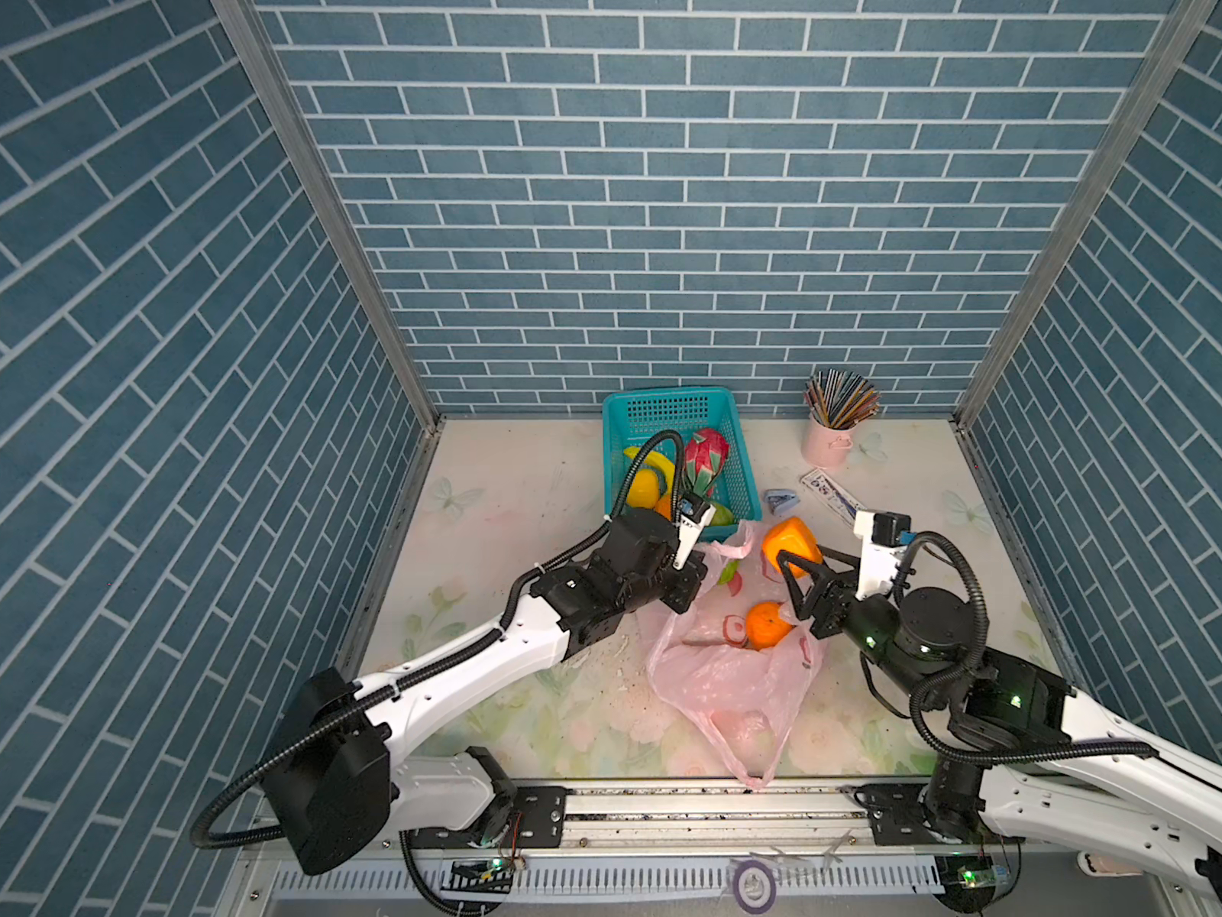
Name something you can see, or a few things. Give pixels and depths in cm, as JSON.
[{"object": "pink metal pencil bucket", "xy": [825, 446], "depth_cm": 109.1}]
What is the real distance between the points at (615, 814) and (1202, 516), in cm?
85.7
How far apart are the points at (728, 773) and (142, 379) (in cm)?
81.7
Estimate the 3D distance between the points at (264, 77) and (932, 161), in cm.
95.0
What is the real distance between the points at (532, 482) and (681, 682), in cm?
53.1
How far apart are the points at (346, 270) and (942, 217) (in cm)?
100.9
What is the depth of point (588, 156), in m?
0.85
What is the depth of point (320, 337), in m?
0.89
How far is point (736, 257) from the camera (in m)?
0.98
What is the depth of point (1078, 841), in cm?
57.2
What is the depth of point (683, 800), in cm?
77.7
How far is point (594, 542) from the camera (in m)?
0.61
